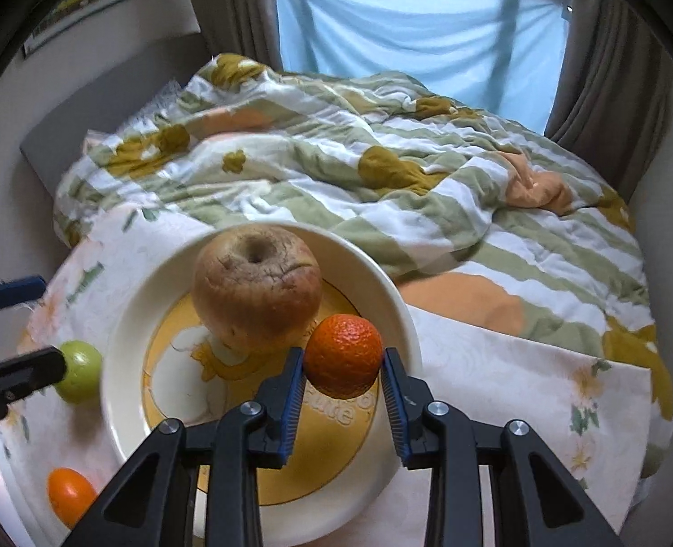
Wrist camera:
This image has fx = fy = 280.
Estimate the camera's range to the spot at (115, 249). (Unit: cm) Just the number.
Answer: 24.1
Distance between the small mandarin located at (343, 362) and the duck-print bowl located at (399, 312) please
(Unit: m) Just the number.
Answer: 0.052
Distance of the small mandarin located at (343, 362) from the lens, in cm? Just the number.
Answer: 10.1
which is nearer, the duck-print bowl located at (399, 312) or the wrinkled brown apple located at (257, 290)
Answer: wrinkled brown apple
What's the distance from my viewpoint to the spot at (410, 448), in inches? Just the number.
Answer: 2.5
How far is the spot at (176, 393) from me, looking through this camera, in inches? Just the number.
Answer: 5.8
